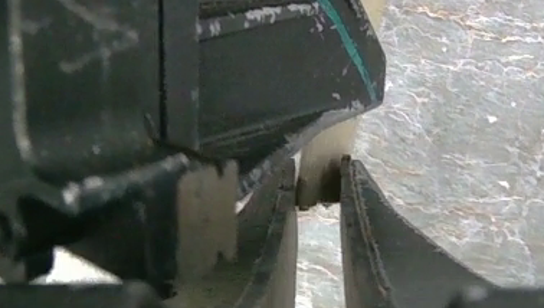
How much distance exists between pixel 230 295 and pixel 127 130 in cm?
2.5

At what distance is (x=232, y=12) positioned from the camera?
0.310 ft

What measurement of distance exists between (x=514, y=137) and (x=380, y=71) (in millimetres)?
129

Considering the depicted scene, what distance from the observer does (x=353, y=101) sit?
0.130m

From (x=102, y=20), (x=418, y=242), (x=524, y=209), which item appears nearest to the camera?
(x=102, y=20)

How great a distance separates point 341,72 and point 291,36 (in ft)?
0.067

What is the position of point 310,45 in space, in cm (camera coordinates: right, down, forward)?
(0.7, -2.0, 11.3)

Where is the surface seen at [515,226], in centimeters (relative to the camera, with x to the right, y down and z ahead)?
(9.7, 2.9, 24.2)

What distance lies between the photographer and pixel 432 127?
0.800ft

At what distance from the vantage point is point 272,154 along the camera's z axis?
102 millimetres

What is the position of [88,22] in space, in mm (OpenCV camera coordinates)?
(-15, -11, 52)

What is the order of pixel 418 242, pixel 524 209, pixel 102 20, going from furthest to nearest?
pixel 524 209
pixel 418 242
pixel 102 20

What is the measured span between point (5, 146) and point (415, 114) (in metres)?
0.208

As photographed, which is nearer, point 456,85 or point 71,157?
point 71,157

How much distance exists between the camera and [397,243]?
0.093 meters

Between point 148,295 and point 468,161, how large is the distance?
0.726 feet

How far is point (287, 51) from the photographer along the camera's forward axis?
10.7cm

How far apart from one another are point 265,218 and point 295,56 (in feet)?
0.094

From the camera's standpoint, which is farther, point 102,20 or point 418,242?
point 418,242

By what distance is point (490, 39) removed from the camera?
0.245 m

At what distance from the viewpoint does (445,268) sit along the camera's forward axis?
0.272 ft

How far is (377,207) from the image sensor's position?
108mm
